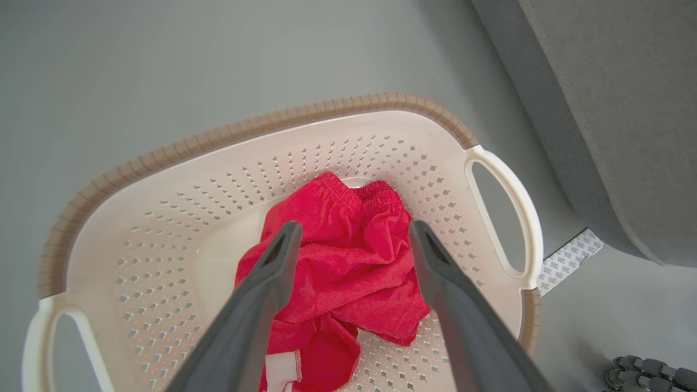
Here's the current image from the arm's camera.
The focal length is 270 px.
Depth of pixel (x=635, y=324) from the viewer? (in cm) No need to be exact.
41
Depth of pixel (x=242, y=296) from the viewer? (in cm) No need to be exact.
7
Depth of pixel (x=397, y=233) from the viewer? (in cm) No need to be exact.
25
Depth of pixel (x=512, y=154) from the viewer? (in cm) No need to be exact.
41
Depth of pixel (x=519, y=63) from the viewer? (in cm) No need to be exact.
32
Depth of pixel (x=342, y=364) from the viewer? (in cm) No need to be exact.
25
